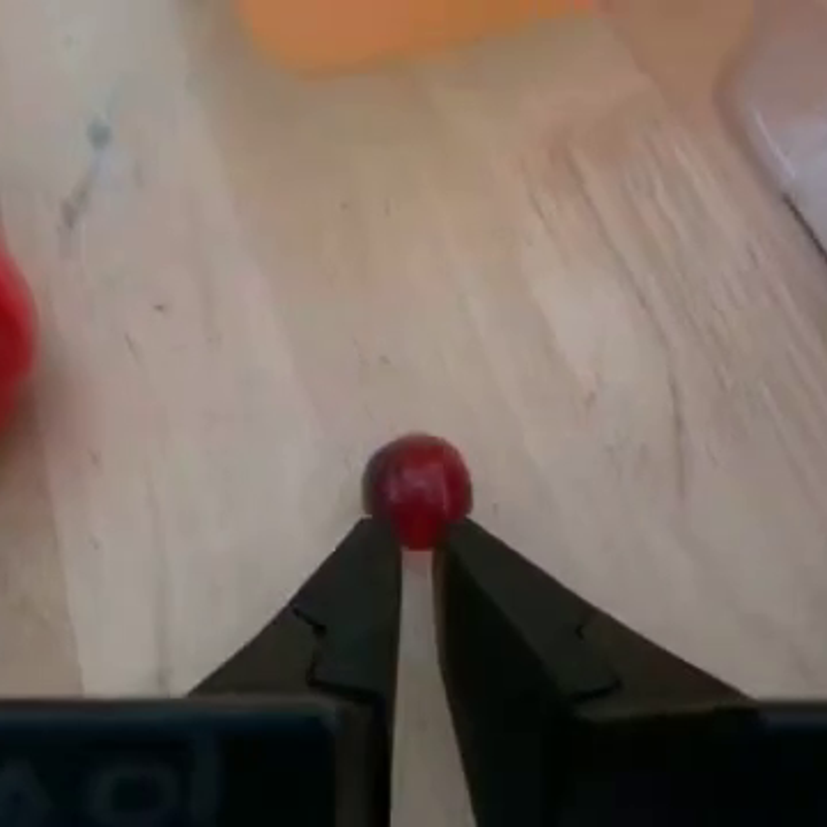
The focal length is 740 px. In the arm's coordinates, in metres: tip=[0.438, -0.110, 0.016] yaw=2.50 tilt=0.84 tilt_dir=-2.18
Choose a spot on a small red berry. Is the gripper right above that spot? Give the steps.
Small red berry: pixel (419, 488)
Spot straight below the gripper: (410, 560)
Gap right in the picture: about 0.000 m
Gap up in the picture: about 0.008 m
Picture right, in the arm's axes = (cos(yaw), sin(yaw)) = (cos(2.50), sin(2.50)) = (-0.801, 0.598)
Picture up, in the arm's axes = (-sin(yaw), cos(yaw)) = (-0.598, -0.801)
Move = gap right * picture right + gap up * picture up = 0.000 * (-0.801, 0.598) + 0.008 * (-0.598, -0.801) = (-0.005, -0.006) m
Goal = tip + move = (0.438, -0.110) + (-0.005, -0.006) = (0.433, -0.116) m
Distance to move = sqrt((-0.005)^2 + (-0.006)^2) = 0.008 m
Lined up (within 0.02 m)? 0.008 < 0.02, so yes
